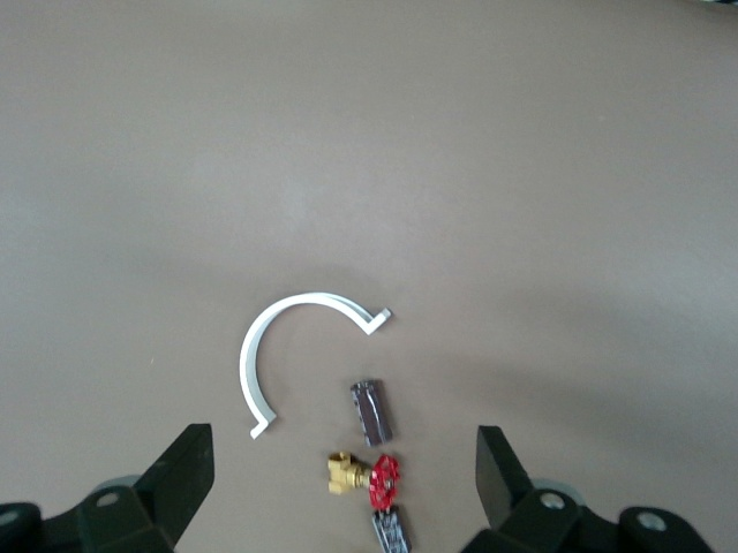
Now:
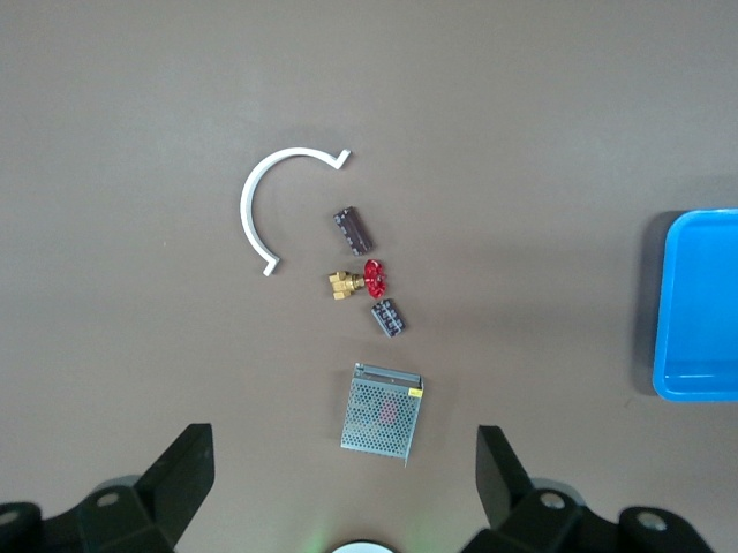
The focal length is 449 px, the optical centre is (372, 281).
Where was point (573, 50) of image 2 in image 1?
[720, 251]
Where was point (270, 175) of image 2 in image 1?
[288, 316]
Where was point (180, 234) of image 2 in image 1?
[171, 355]
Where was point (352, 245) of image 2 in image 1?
[365, 433]
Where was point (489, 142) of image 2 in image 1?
[575, 343]
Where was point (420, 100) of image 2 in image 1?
[493, 270]
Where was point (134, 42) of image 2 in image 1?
[175, 134]
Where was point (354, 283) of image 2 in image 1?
[357, 479]
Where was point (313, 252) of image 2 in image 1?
[317, 420]
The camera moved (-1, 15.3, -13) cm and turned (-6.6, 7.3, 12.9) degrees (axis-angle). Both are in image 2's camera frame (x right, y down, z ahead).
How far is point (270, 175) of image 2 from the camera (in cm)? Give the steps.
In image 1: (288, 316)
Lens distortion: small
Corrected for the turn = (288, 316) rotated by (6.6, -7.3, -12.9) degrees = (232, 290)
Disparity in y = 290 - 175 = 115 px
Pixels from centre = 290 - 281 = 9 px
Depth = (focal length * move down - pixels from centre * move ahead) / disparity = (449 * 15.3 - 9 * (-13)) / 115 = (6869.7 - (-117)) / 115 = 6986.7 / 115 = 60.8 cm
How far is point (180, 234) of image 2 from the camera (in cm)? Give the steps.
In image 1: (171, 355)
Lens distortion: small
Corrected for the turn = (171, 355) rotated by (6.6, -7.3, -12.9) degrees = (120, 358)
Disparity in y = 358 - 234 = 124 px
Pixels from centre = 358 - 281 = 77 px
Depth = (focal length * move down - pixels from centre * move ahead) / disparity = (449 * 15.3 - 77 * (-13)) / 124 = (6869.7 - (-1001)) / 124 = 7870.7 / 124 = 63.5 cm
